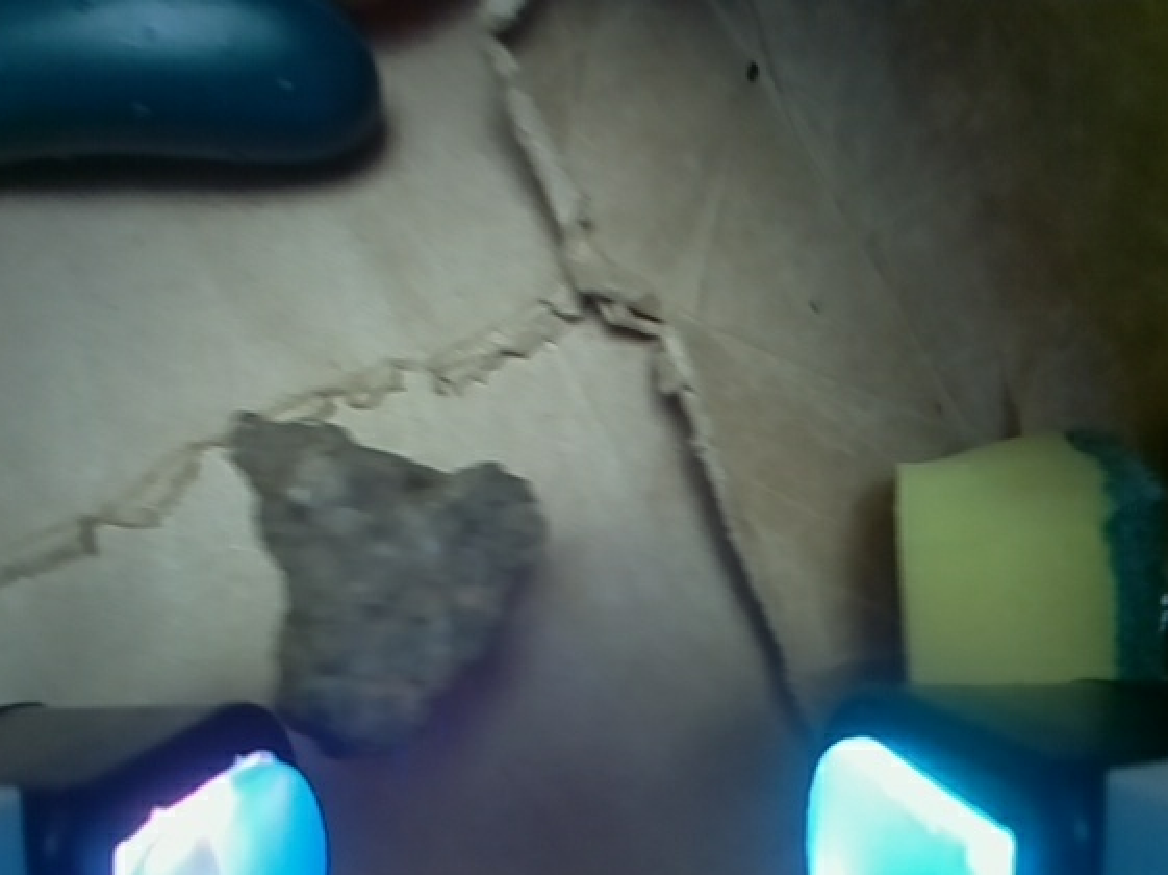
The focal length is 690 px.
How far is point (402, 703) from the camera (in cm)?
7.1
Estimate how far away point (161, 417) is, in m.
0.09
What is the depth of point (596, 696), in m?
0.10
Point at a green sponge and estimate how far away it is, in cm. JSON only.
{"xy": [1029, 536], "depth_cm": 7.6}
